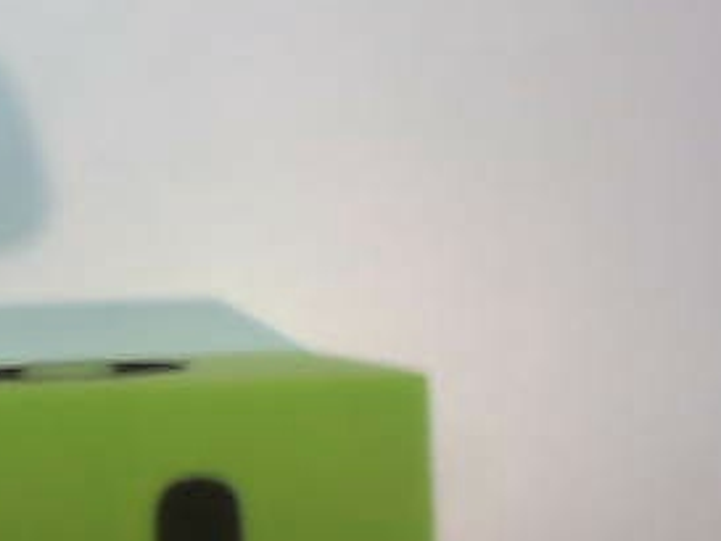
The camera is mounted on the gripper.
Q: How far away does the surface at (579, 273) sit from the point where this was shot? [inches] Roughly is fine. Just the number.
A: 6
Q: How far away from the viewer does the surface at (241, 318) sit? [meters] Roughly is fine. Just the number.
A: 0.14
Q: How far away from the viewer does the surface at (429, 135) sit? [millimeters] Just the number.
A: 143
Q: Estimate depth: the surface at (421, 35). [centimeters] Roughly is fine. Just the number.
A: 14
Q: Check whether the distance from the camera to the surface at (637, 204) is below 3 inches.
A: No.
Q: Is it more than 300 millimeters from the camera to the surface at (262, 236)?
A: No.
